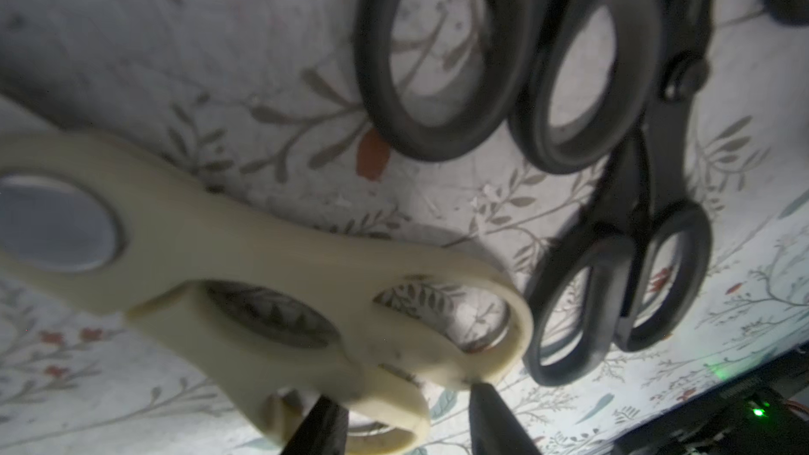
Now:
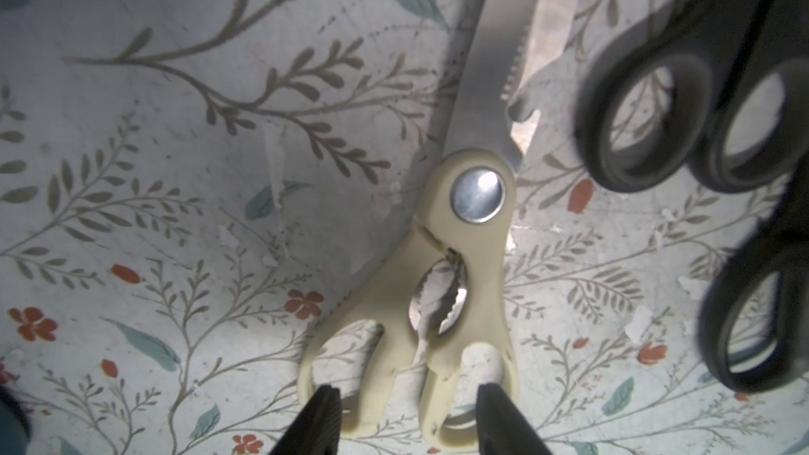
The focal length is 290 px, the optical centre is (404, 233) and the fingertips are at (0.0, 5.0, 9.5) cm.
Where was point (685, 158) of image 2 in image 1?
[505, 115]
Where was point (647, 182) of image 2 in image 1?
[456, 149]
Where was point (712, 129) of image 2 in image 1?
[535, 77]
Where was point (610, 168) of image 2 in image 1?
[401, 124]
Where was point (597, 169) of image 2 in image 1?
[383, 122]
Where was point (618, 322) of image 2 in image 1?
[438, 324]
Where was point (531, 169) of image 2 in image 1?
[282, 94]
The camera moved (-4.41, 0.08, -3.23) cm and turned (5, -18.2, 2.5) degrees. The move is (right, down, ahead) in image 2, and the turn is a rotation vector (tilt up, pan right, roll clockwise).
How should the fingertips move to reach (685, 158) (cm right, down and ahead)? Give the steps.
In image 1: (505, 115)
Lens distortion: small
With the camera's turn undone = (505, 115) rotated by (-5, 18.2, -2.5) degrees = (613, 118)
Disparity in x = 613 − 685 = -72 px
Pixels from centre = 613 − 404 = 209 px
Depth = (focal length × move right − pixels from centre × move ahead) ÷ disparity = (290 × (-4.41) − 209 × (-3.23)) ÷ (-72) = (-1278.9 − (-675.07)) ÷ (-72) = -603.83 ÷ (-72) = 8.4 cm
Right of the camera = (x − centre x) × depth ÷ focal length = (685 − 404) × 8.4 ÷ 290 = 8.1 cm
Down from the camera = (y − centre y) × depth ÷ focal length = (158 − 233) × 8.4 ÷ 290 = -2.2 cm
From the fingertips = (right, down, depth) − fingertips = (8.1, -2.2, 8.4) − (0.0, 5.0, 9.5) = (8.1, -7.2, -1.1) cm
Between the fingers? no
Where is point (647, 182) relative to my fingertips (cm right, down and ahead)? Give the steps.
In image 1: (456, 149)
Lens distortion: small
With the camera's turn undone = (456, 149) rotated by (-5, 18.2, -2.5) degrees = (554, 164)
Disparity in x = 554 − 647 = -93 px
Pixels from centre = 554 − 404 = 150 px
Depth = (focal length × move right − pixels from centre × move ahead) ÷ disparity = (290 × (-4.41) − 150 × (-3.23)) ÷ (-93) = (-1278.9 − (-484.5)) ÷ (-93) = -794.4 ÷ (-93) = 8.5 cm
Right of the camera = (x − centre x) × depth ÷ focal length = (647 − 404) × 8.5 ÷ 290 = 7.1 cm
Down from the camera = (y − centre y) × depth ÷ focal length = (182 − 233) × 8.5 ÷ 290 = -1.5 cm
From the fingertips = (right, down, depth) − fingertips = (7.1, -1.5, 8.5) − (0.0, 5.0, 9.5) = (7.1, -6.5, -1.0) cm
Between the fingers? no
